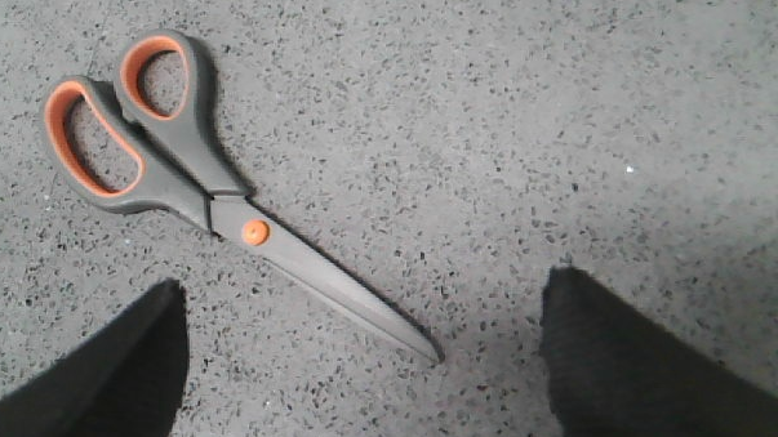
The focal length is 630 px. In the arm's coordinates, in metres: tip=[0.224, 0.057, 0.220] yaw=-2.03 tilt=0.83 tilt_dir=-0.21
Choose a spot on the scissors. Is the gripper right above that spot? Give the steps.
Scissors: pixel (186, 177)
Going straight down, the gripper lands at: (457, 375)
Offset right in the picture: about -0.100 m
Offset up in the picture: about 0.079 m
Picture right, in the arm's axes = (cos(yaw), sin(yaw)) = (cos(-2.03), sin(-2.03)) = (-0.443, -0.896)
Picture up, in the arm's axes = (-sin(yaw), cos(yaw)) = (0.896, -0.443)
Move = offset right * picture right + offset up * picture up = -0.100 * (-0.443, -0.896) + 0.079 * (0.896, -0.443) = (0.115, 0.055) m
Target = tip + move = (0.224, 0.057) + (0.115, 0.055) = (0.339, 0.112) m
Length of the move = sqrt(0.115^2 + 0.055^2) = 0.127 m
Lined up (within 0.02 m)? 0.127 >= 0.02, so no
